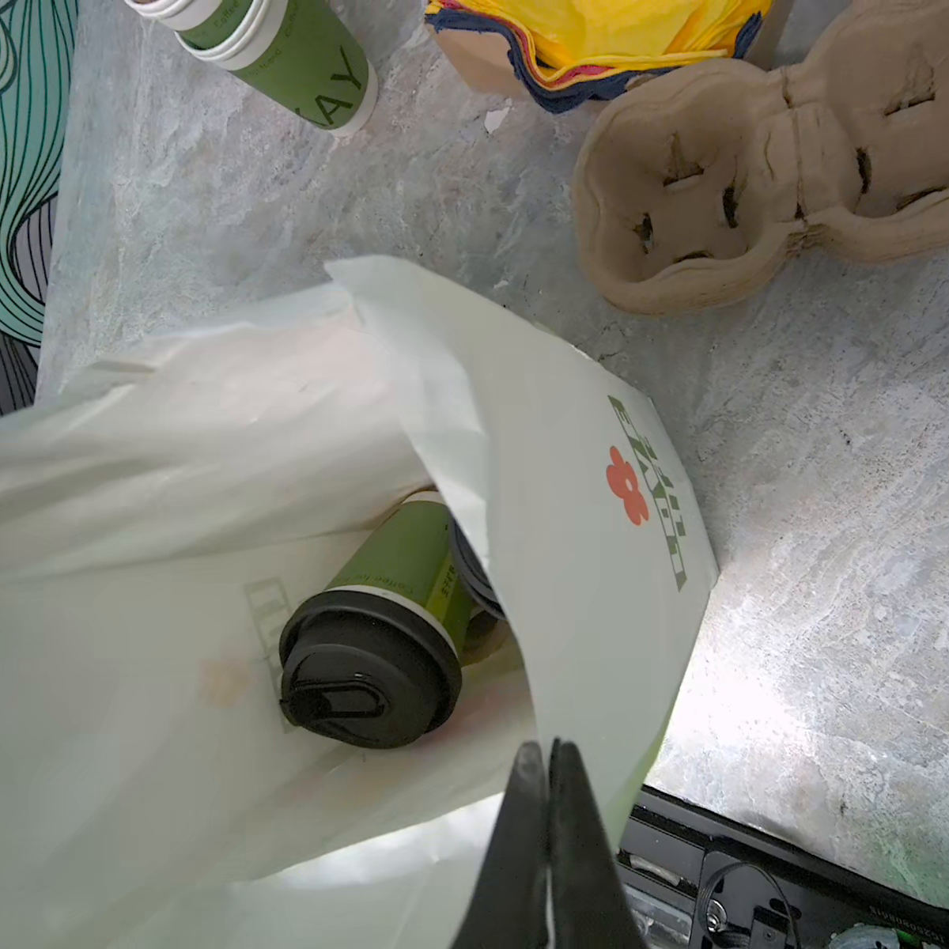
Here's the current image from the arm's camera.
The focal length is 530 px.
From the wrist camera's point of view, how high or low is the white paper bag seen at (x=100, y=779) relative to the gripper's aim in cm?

Down by 9.5 centimeters

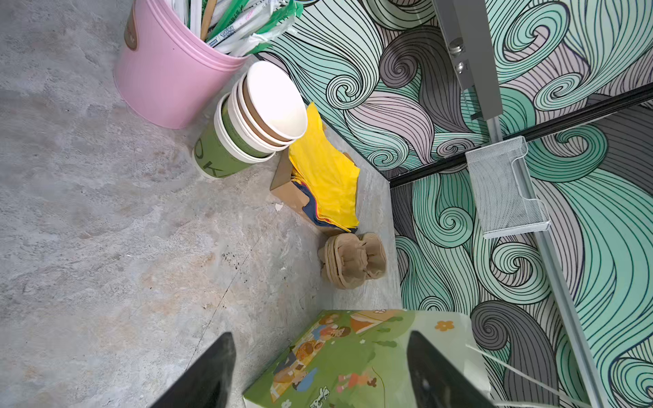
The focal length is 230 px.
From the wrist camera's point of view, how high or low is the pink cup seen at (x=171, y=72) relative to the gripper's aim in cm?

Up by 9.9 centimeters

